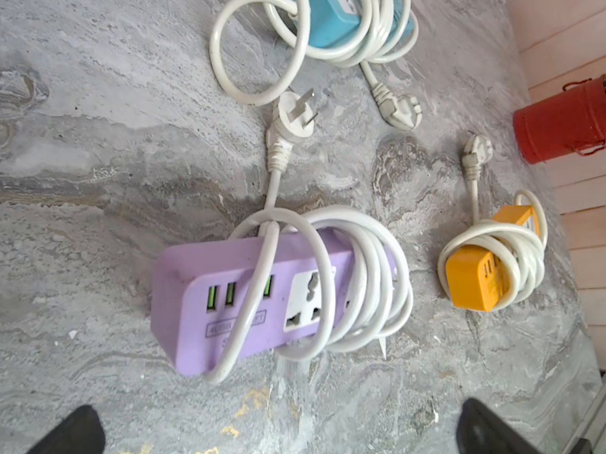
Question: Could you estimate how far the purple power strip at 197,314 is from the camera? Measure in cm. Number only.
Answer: 15.5

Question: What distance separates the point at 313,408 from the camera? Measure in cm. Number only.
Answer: 25.6

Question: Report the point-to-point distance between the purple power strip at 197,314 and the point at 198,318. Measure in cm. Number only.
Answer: 0.2

